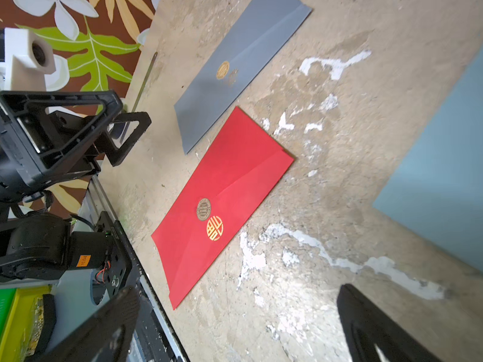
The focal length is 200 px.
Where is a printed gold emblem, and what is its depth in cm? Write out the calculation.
Pixel: (214, 229)
Edges: (215, 216), (215, 240)
Apparent size = 240 − 216 = 24 px
True size ≈ 2.6 cm
Distance from the camera = focal length × true size ÷ apparent size = 200 × 2.6 ÷ 24 = 21.7 cm
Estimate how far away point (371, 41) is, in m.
0.164
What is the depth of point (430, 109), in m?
0.131
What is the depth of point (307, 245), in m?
0.164
